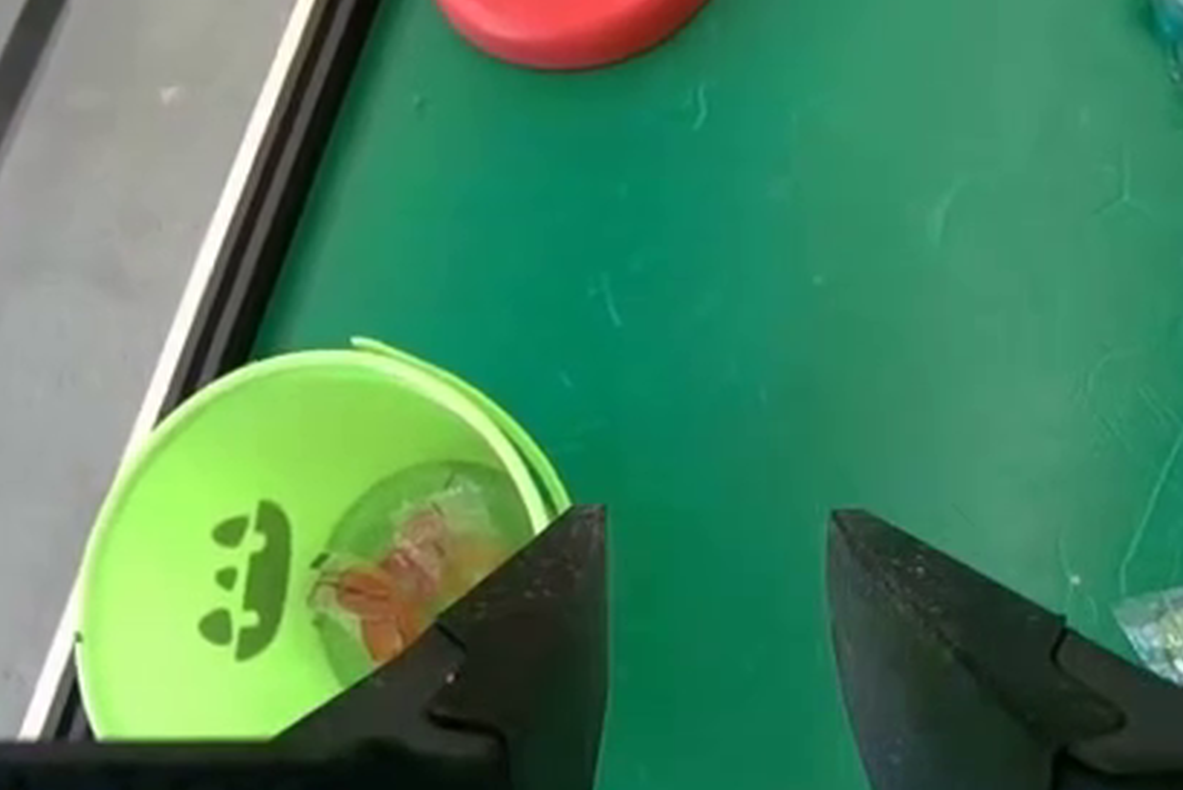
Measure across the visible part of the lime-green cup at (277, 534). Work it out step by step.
Actual span ≈ 14.3 cm
Edge pixels: (82, 692), (465, 383)
Span in pixels = sqrt((465 - 82)^2 + (692 - 383)^2) = 492 px
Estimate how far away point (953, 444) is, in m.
0.362
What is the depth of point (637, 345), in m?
0.387
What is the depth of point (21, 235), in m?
1.415
